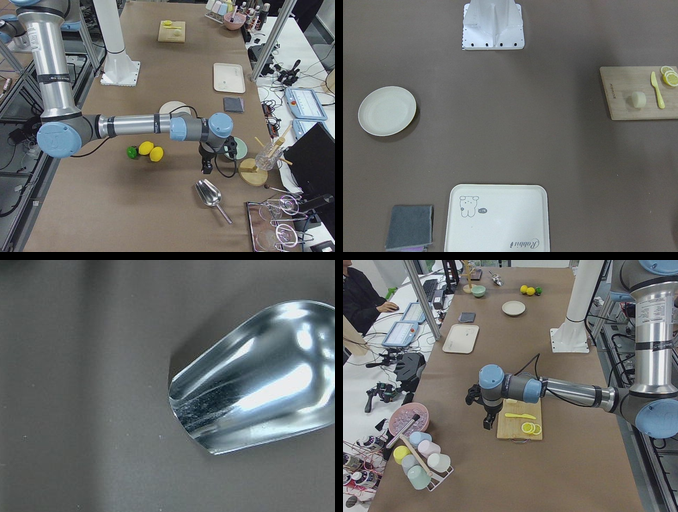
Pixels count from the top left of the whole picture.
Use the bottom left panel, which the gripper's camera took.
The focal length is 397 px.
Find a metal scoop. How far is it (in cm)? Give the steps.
Position in the image: (273, 375)
Opposite edges: (268, 307), (302, 433)
Size in pixels = √((302 − 268)² + (433 − 307)²) = 131 px
Physical size ≈ 9.9 cm
Distance from the camera = focal length × physical size / size in pixels = 397 × 9.9 / 131 = 30.0 cm
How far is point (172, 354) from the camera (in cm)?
32.7
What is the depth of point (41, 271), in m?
0.330
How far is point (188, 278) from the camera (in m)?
0.324
